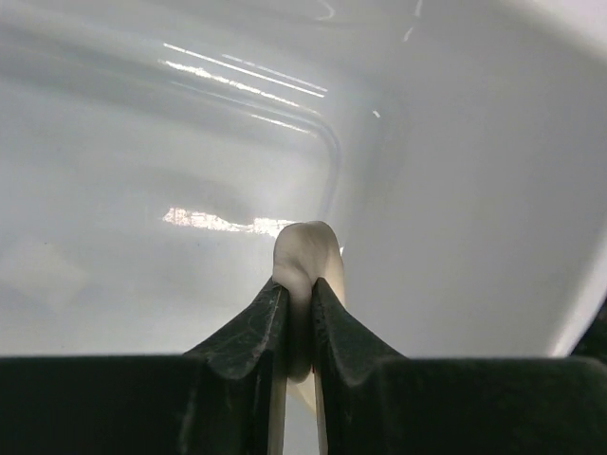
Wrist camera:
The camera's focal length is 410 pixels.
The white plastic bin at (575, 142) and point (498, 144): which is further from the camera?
Point (498, 144), it's more distant.
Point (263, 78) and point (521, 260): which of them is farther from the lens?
Point (263, 78) lies farther out.
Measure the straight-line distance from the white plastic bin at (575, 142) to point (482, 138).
Around 4.2 cm.
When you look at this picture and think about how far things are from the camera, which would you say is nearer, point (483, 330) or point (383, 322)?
It looks like point (483, 330) is nearer.
